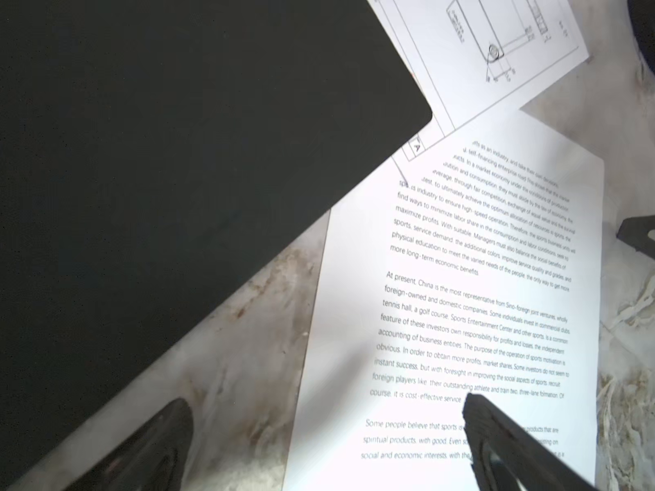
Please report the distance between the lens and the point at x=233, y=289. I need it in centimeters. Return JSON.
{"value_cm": 10.6}
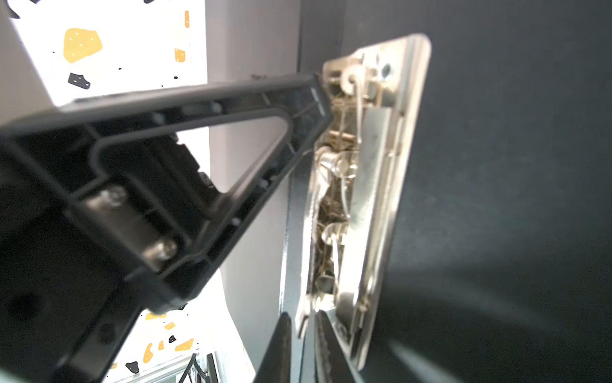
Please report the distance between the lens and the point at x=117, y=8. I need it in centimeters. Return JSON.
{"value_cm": 37.3}
